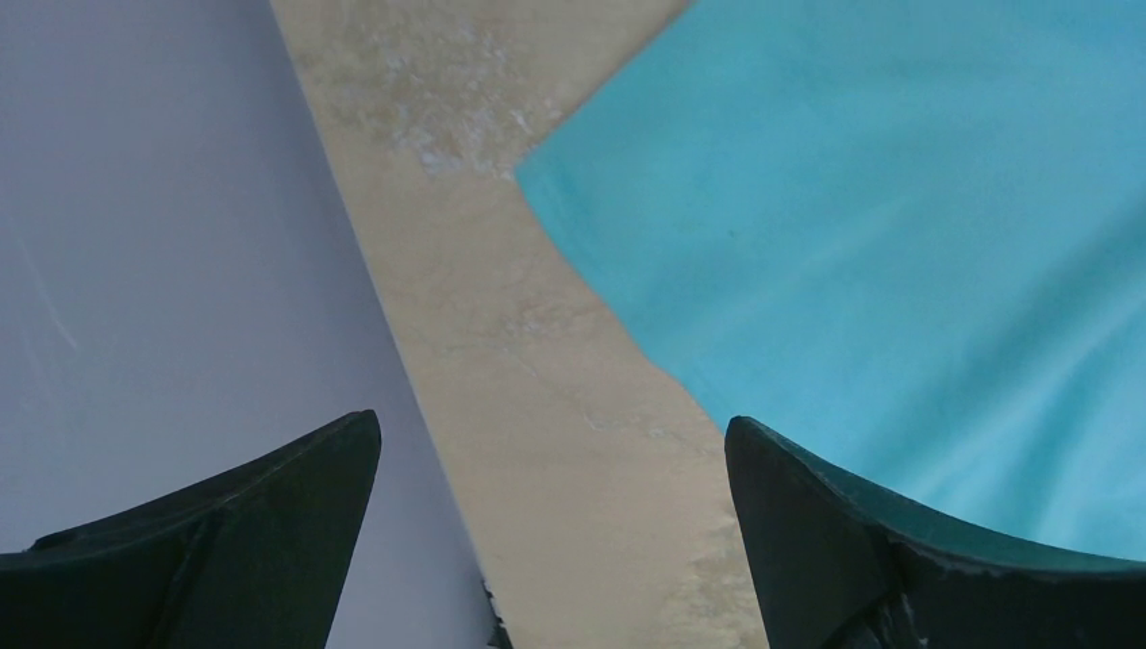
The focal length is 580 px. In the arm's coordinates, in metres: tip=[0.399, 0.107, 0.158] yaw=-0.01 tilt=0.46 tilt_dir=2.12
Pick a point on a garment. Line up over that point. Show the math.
Garment: at (837, 192)
Going straight down, the gripper lands at: (639, 255)
Offset right in the picture ~ 0.080 m
Offset up in the picture ~ 0.033 m
Picture right, in the arm's axes = (cos(yaw), sin(yaw)) = (cos(-0.01), sin(-0.01)) = (1.000, -0.010)
Picture up, in the arm's axes = (-sin(yaw), cos(yaw)) = (0.010, 1.000)
Move = offset right * picture right + offset up * picture up = 0.080 * (1.000, -0.010) + 0.033 * (0.010, 1.000) = (0.080, 0.032) m
Target = tip + move = (0.399, 0.107) + (0.080, 0.032) = (0.479, 0.139) m
Length of the move = sqrt(0.080**2 + 0.032**2) = 0.086 m
Already lined up (within 0.02 m)? 0.086 >= 0.02, so no
